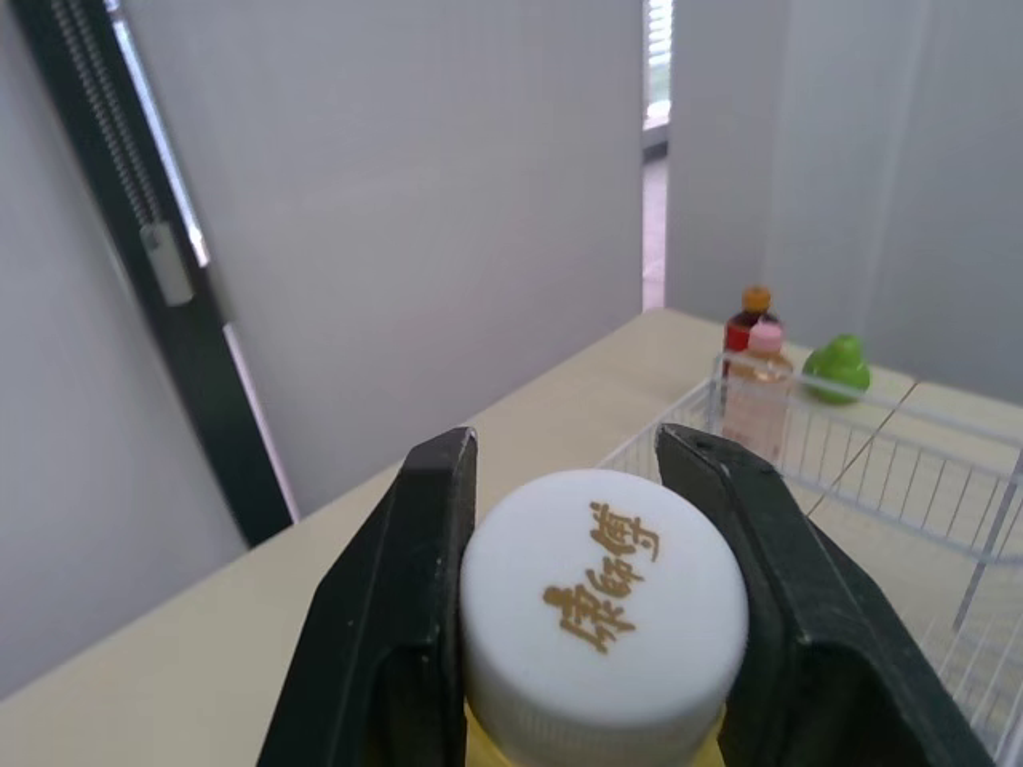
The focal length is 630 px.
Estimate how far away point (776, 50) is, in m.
0.873
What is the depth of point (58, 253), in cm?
56.3
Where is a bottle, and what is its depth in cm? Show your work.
Location: (761, 374)
Edge pixels: (728, 386), (787, 394)
Apparent span = sqrt((787 - 728)**2 + (394 - 386)**2) = 60 px
Real span ~ 5.2 cm
Depth = focal length * real span / apparent span = 630 * 5.2 / 60 = 54.6 cm
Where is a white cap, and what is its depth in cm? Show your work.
Location: (605, 615)
Edge pixels: (462, 618), (747, 618)
Apparent span = 747 - 462 = 285 px
Real span ~ 2.9 cm
Depth = focal length * real span / apparent span = 630 * 2.9 / 285 = 6.4 cm
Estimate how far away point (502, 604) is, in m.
0.065
